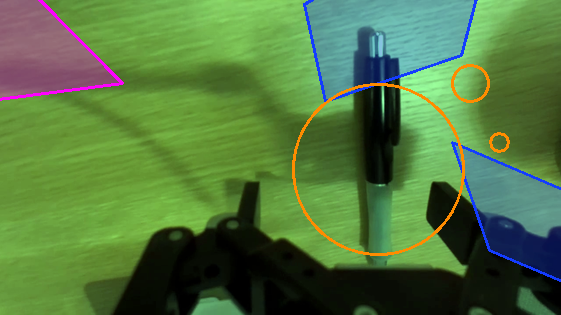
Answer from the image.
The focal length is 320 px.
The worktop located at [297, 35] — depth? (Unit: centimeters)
14 centimeters
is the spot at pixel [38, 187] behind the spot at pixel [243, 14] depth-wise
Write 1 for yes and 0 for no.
1
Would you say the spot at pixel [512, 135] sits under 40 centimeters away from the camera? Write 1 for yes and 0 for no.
1
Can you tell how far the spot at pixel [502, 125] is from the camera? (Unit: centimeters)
17 centimeters
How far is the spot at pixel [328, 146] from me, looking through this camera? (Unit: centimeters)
17 centimeters
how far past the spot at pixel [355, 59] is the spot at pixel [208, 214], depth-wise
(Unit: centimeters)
3 centimeters
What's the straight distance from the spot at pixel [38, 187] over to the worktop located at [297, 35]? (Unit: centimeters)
15 centimeters
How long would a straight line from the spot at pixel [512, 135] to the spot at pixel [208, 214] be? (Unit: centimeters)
17 centimeters
